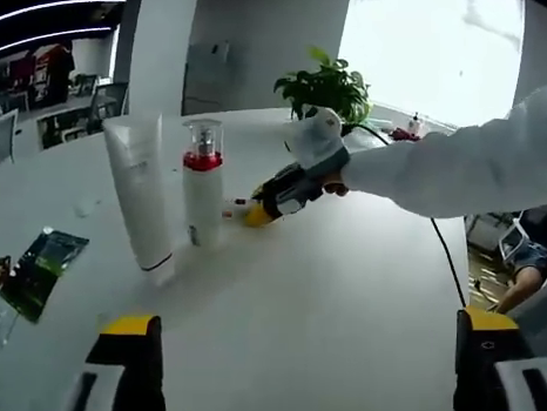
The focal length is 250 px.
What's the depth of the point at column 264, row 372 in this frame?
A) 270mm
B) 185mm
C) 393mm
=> B
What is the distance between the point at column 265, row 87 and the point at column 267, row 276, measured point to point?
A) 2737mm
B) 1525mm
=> A
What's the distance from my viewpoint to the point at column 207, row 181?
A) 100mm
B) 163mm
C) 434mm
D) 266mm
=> D
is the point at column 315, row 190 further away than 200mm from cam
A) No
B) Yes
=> B
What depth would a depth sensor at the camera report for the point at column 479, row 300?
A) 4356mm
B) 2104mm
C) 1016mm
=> C
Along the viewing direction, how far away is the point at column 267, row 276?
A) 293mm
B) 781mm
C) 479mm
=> A
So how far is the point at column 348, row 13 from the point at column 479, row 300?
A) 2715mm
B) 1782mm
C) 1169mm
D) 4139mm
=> A
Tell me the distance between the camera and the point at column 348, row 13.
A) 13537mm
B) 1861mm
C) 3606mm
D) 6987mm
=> B
